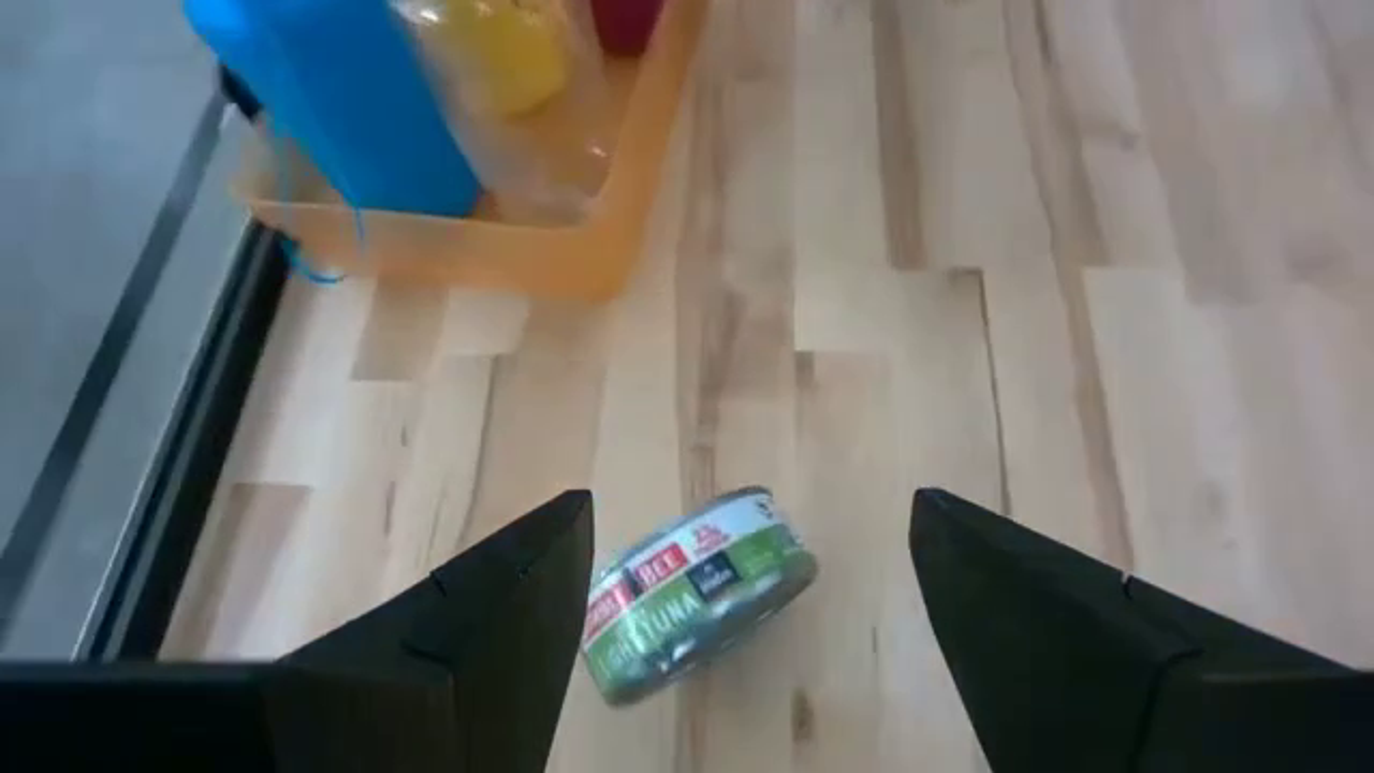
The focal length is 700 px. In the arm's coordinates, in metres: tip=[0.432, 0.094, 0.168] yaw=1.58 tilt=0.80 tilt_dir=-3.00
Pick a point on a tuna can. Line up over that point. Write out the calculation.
Tuna can: at (692, 595)
Spot straight below the gripper: (777, 620)
Gap right in the picture ≈ -0.023 m
Gap up in the picture ≈ 0.003 m
Picture right, in the arm's axes = (cos(yaw), sin(yaw)) = (cos(1.58), sin(1.58)) = (-0.009, 1.000)
Picture up, in the arm's axes = (-sin(yaw), cos(yaw)) = (-1.000, -0.009)
Move = gap right · picture right + gap up · picture up = -0.023 · (-0.009, 1.000) + 0.003 · (-1.000, -0.009) = (-0.003, -0.023) m
Goal = tip + move = (0.432, 0.094) + (-0.003, -0.023) = (0.429, 0.071) m
Distance to move = √((-0.003)² + (-0.023)²) = 0.023 m
Lined up before moving (within 0.02 m)? 0.023 ≥ 0.02, so no
